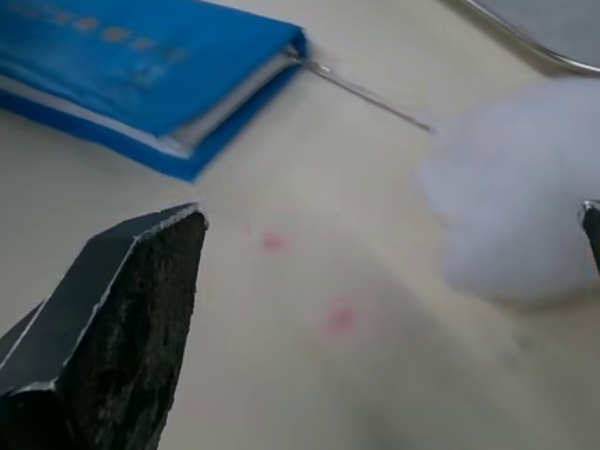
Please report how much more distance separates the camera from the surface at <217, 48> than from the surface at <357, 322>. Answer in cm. 6.5
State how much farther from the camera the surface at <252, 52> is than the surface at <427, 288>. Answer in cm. 5.8
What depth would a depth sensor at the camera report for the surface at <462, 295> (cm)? 15.8
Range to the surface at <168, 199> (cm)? 20.4
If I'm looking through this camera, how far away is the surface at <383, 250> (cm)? 17.3
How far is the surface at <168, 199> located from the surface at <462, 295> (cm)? 11.0
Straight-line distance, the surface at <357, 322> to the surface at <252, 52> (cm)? 12.0
